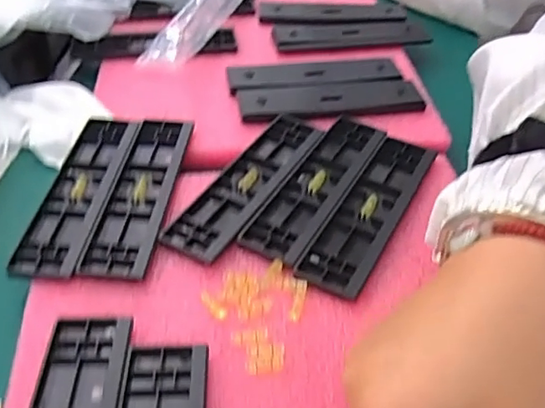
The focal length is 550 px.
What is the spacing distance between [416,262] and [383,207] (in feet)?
0.152

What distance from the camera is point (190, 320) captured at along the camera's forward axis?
311 mm

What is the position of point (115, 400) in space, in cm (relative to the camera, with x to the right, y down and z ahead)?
(-7.8, 9.9, 27.3)

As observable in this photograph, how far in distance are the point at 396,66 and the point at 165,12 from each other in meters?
0.250

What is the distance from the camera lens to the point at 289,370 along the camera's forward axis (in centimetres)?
29.1

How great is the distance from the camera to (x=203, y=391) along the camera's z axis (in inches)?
11.00

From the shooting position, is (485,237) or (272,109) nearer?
(485,237)

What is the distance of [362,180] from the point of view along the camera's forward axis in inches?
15.48

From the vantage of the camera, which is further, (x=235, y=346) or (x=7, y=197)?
(x=7, y=197)

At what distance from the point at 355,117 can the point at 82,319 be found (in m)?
0.268

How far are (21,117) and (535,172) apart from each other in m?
0.399

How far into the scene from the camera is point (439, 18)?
24.61 inches

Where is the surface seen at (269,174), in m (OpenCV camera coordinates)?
(-0.002, -0.022, 0.400)

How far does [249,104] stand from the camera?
0.460 m

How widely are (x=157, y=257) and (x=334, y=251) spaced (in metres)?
0.111

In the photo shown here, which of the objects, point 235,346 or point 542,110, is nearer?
point 542,110

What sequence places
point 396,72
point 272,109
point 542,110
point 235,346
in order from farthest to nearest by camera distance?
point 396,72 > point 272,109 > point 235,346 > point 542,110

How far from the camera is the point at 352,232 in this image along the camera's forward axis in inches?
14.18

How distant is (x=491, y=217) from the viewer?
0.749ft

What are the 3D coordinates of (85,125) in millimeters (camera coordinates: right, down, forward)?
(-150, -63, 439)

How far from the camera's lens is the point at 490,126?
11.01 inches

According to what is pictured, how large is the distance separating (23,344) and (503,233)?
25.1 centimetres

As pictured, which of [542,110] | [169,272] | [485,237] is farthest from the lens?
[169,272]
